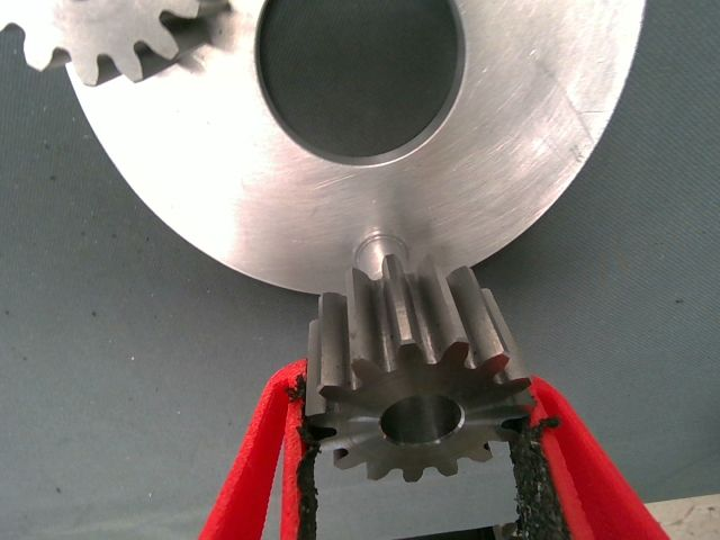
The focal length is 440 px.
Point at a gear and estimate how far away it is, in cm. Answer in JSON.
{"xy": [413, 385], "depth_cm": 7.4}
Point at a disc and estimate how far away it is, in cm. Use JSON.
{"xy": [281, 208], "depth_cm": 12.4}
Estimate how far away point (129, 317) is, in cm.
14.6
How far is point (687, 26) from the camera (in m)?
0.113
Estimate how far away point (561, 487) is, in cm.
6.9
